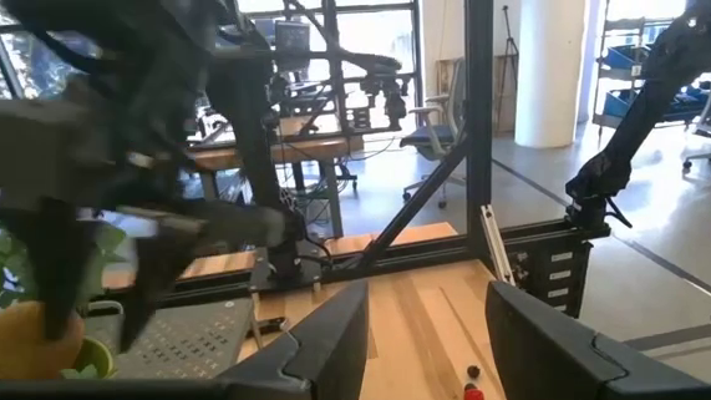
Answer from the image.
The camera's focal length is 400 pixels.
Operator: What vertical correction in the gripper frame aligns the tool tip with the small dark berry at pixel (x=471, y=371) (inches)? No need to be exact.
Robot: 11 down
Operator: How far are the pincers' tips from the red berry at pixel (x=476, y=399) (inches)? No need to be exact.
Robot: 15
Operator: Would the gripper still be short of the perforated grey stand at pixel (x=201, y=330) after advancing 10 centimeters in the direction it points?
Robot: yes
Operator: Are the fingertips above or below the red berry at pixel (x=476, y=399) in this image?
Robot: above
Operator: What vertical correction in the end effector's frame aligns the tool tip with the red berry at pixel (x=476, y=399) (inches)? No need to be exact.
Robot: 11 down
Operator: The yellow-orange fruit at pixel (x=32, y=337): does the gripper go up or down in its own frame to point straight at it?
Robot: down
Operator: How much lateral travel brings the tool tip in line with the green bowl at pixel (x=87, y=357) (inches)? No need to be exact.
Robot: 9 left
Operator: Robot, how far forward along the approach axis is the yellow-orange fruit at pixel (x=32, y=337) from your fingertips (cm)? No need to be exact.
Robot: 11
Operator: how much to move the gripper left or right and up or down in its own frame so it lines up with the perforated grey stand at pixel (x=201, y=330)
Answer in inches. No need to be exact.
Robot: 8 left, then 7 down
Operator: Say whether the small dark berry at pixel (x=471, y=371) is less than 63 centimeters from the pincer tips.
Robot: yes
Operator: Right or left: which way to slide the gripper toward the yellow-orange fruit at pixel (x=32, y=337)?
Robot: left
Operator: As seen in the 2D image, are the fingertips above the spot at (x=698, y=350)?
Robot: yes
